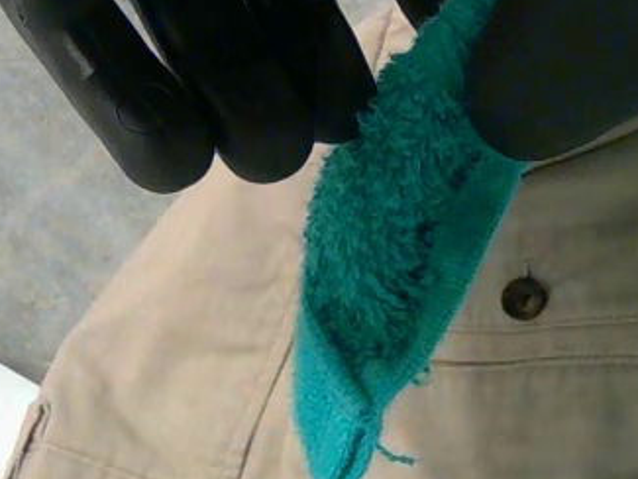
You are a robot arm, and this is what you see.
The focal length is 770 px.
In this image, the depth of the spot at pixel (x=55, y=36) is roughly 115 mm.
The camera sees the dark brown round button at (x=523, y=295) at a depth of 272 mm.
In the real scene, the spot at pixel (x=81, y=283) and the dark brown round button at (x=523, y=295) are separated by 453 mm, point to point.
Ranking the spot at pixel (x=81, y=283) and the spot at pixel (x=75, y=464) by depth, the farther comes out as the spot at pixel (x=81, y=283).
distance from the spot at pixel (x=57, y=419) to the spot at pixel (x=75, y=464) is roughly 20 mm
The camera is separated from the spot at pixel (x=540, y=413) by 243 mm.
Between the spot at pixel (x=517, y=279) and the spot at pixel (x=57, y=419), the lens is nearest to the spot at pixel (x=517, y=279).
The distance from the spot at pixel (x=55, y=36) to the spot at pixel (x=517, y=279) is 202 mm.
